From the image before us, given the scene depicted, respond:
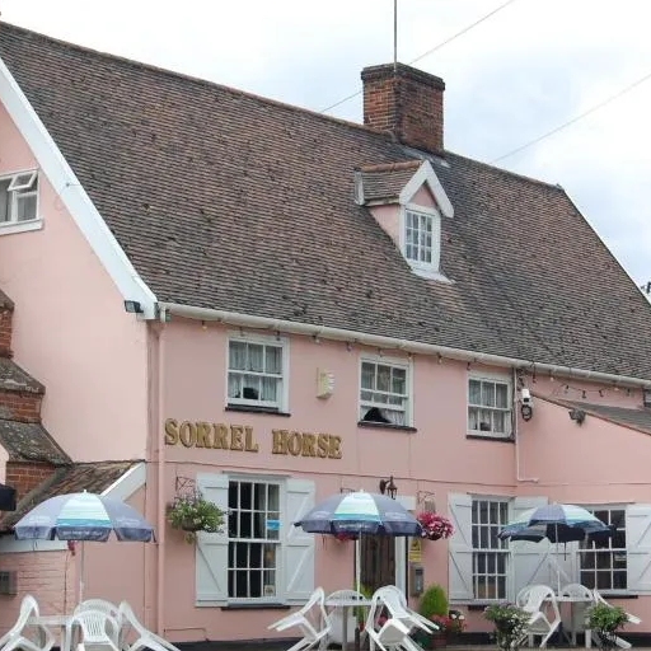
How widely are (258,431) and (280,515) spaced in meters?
1.21

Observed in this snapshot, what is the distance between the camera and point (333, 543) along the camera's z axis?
23.7 m

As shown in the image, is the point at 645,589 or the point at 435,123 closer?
the point at 645,589

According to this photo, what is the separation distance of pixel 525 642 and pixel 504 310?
19.2 ft

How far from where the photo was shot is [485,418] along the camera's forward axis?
26763mm

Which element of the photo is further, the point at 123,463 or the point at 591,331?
the point at 591,331

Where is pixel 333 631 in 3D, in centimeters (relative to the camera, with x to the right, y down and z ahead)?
(11, 406, 2257)

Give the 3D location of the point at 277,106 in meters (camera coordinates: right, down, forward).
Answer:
(-0.80, -3.67, 28.43)

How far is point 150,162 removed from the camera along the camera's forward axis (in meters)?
24.0

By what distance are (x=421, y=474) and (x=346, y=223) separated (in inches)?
165

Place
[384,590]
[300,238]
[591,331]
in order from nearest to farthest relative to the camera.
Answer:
[384,590] < [300,238] < [591,331]

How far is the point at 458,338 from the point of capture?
26.0 meters

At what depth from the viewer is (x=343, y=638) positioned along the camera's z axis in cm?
2159

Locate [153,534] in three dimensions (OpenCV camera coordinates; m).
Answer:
(-1.98, 2.41, 19.54)

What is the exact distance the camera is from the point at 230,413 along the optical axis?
22412 mm

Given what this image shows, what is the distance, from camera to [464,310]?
27.0 meters

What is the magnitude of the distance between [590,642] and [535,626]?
2.77 feet

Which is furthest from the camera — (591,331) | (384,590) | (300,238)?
(591,331)

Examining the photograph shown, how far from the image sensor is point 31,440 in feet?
71.6

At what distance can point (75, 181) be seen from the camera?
22081 millimetres

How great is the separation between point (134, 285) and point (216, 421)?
86.2 inches

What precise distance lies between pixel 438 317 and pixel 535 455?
2907 millimetres

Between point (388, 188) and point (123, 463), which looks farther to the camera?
point (388, 188)
